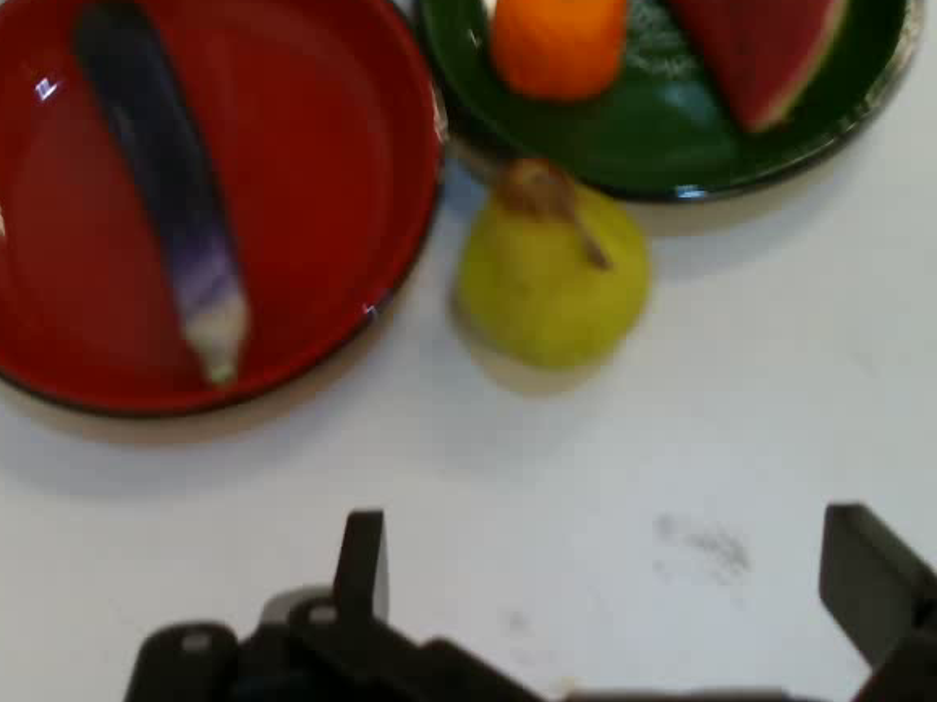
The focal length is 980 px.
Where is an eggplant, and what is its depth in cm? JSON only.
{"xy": [118, 49], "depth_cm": 43.4}
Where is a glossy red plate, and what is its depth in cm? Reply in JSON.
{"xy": [301, 73], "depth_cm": 47.0}
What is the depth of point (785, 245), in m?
0.42
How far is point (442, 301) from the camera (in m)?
0.43
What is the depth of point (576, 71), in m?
0.43
